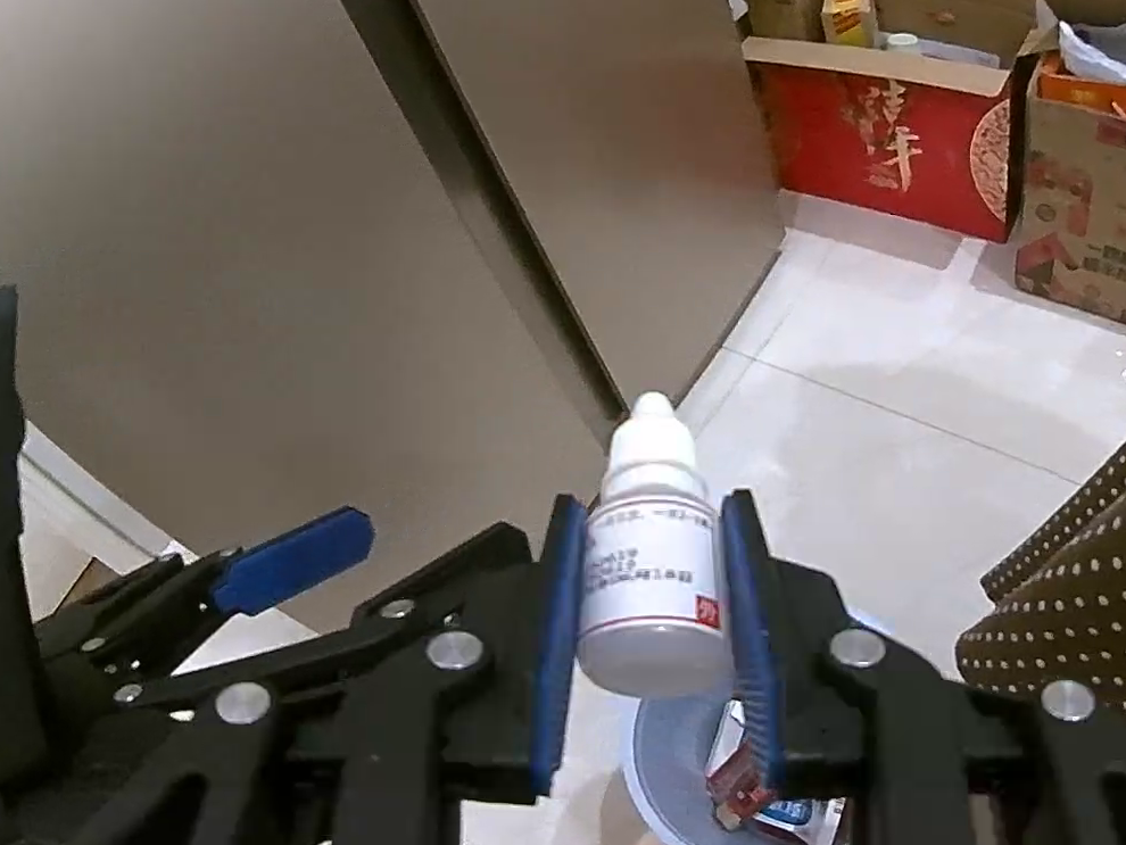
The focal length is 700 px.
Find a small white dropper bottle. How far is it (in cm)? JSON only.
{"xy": [650, 569], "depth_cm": 9.9}
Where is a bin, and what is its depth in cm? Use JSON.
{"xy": [673, 763], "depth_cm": 56.8}
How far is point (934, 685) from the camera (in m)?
0.07
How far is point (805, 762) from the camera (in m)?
0.06
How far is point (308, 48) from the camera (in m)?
0.46
